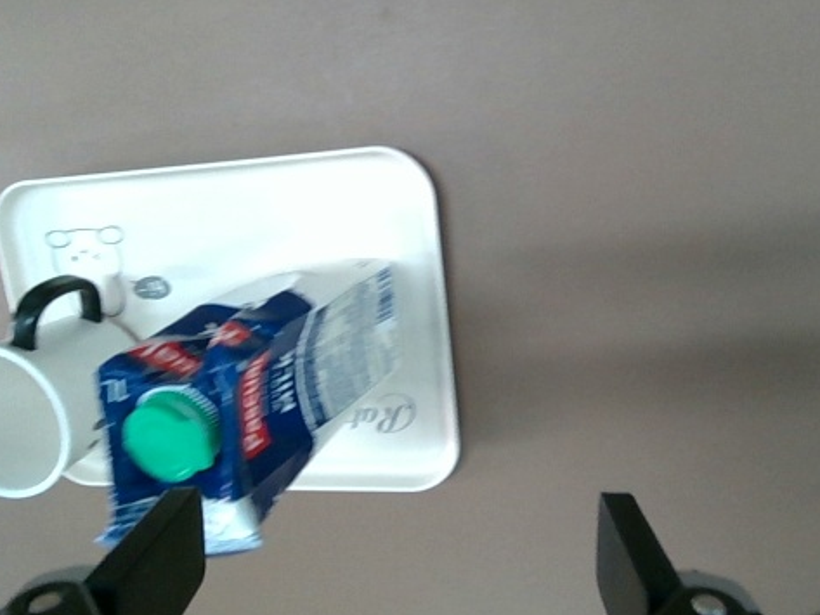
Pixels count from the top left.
Is the cup further left than the gripper is? Answer: yep
Is the tray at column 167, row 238 further left than the gripper is? Answer: yep
Along the gripper's pointing direction, how far is the fingertip plane from the cup, in centimeters? Answer: 27.4 centimeters
wrist view, fingers at the tray, up or down? Answer: up
